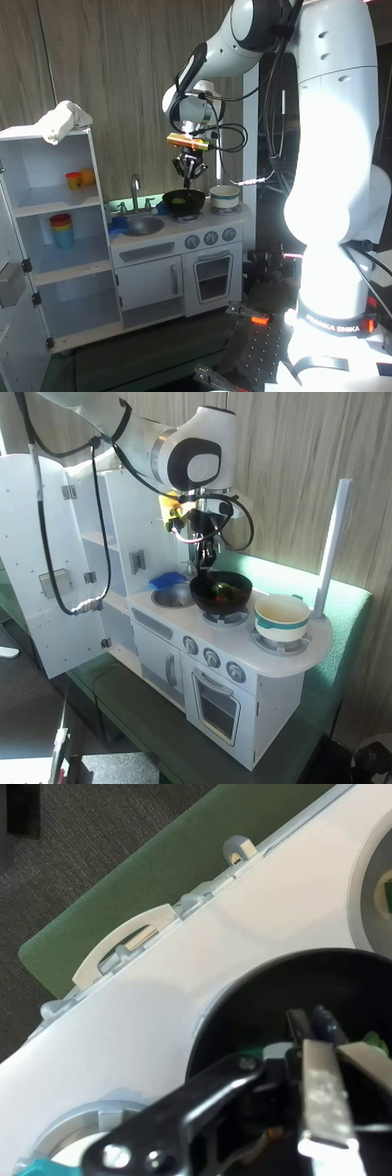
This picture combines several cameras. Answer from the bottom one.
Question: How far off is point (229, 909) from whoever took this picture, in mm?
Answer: 299 mm

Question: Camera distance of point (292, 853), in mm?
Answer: 294 mm

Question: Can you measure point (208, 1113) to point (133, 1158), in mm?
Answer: 21 mm

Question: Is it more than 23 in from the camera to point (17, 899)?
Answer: Yep

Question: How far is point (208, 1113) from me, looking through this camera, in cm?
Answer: 9.4 cm

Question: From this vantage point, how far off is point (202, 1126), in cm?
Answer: 9.1 cm

